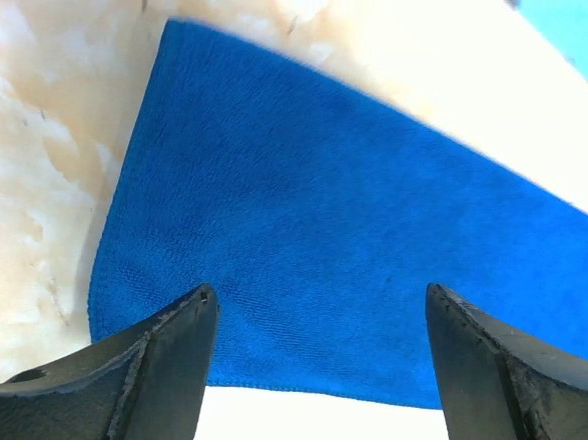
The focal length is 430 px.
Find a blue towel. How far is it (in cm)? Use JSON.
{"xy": [297, 199], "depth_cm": 20.2}
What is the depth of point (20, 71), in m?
0.15
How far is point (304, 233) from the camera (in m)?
0.21
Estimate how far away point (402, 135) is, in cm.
21.2
